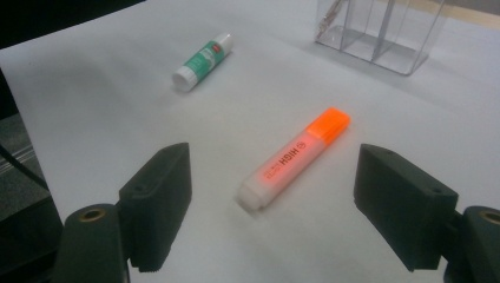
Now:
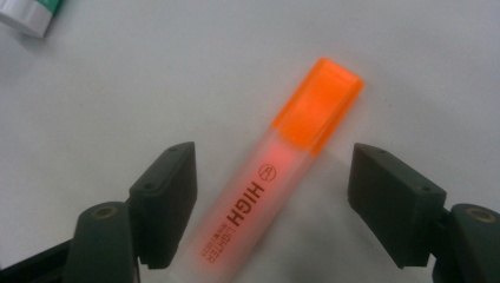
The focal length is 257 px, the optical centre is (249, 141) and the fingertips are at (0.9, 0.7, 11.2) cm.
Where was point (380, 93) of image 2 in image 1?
[360, 127]
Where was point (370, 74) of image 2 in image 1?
[355, 118]
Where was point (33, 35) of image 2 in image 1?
[183, 90]
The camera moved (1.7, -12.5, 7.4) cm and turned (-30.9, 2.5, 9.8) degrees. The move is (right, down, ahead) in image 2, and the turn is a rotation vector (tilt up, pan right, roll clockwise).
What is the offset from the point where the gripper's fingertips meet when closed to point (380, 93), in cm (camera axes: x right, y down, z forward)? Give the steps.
Match in image 1: (360, 127)
Lens distortion: small
Without the rotation = (360, 127) rotated by (30.9, -2.5, -9.8) degrees = (352, -54)
Parallax in y = -54 - 93 = -147 px
Pixels from centre = -54 - 141 = -195 px
Depth = (focal length · move down - pixels from centre · move ahead) / parallax = (257 · (-12.5) - (-195) · 7.4) / (-147) = (-3212.5 - (-1443)) / (-147) = -1769.5 / (-147) = 12.0 cm
Right of the camera = (x - centre x) · depth / focal length = (380 - 249) · 12.0 / 257 = 6.1 cm
Down from the camera = (y - centre y) · depth / focal length = (93 - 141) · 12.0 / 257 = -2.2 cm
From the fingertips = (right, down, depth) - fingertips = (6.1, -2.2, 12.0) - (0.9, 0.7, 11.2) = (5.2, -2.9, 0.8) cm
Between the fingers? no
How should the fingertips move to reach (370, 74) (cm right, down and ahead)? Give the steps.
Match in image 1: (355, 118)
Lens distortion: small
Without the rotation = (355, 118) rotated by (30.9, -2.5, -9.8) degrees = (346, -67)
Parallax in y = -67 - 74 = -141 px
Pixels from centre = -67 - 141 = -208 px
Depth = (focal length · move down - pixels from centre · move ahead) / parallax = (257 · (-12.5) - (-208) · 7.4) / (-141) = (-3212.5 - (-1539.2)) / (-141) = -1673.3 / (-141) = 11.9 cm
Right of the camera = (x - centre x) · depth / focal length = (370 - 249) · 11.9 / 257 = 5.6 cm
Down from the camera = (y - centre y) · depth / focal length = (74 - 141) · 11.9 / 257 = -3.1 cm
From the fingertips = (right, down, depth) - fingertips = (5.6, -3.1, 11.9) - (0.9, 0.7, 11.2) = (4.7, -3.8, 0.7) cm
Between the fingers? no
